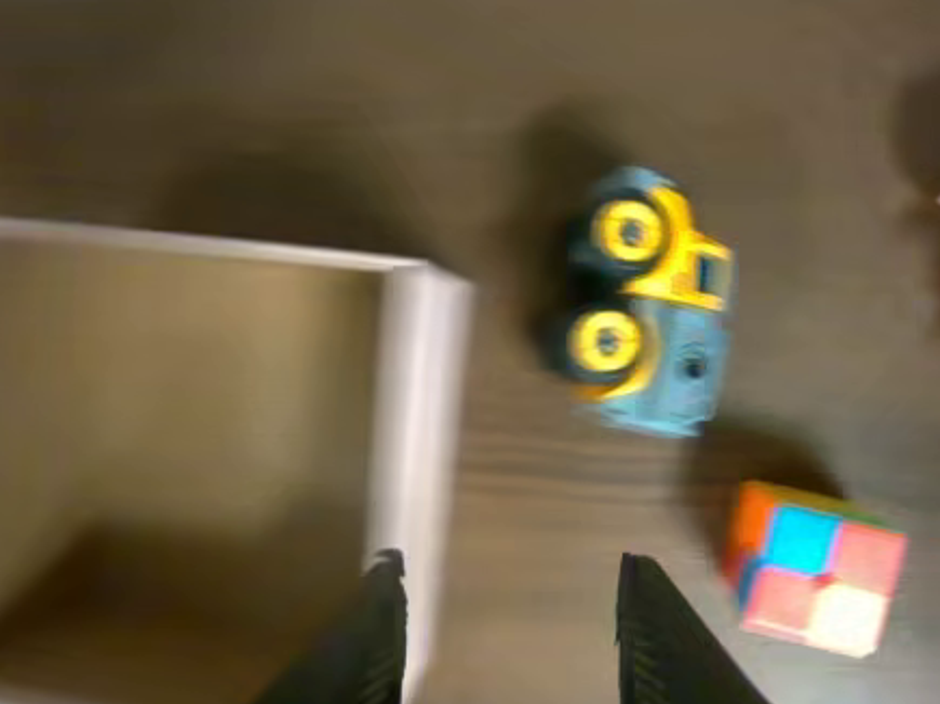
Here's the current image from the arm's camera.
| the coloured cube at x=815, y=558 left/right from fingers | 12 centimetres right |
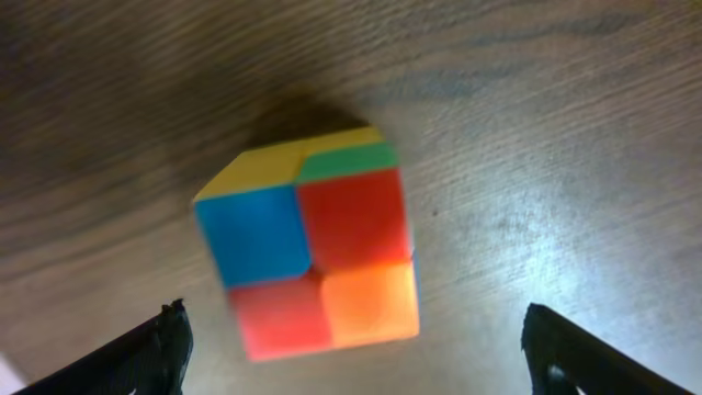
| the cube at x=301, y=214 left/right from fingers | 1 centimetre left |
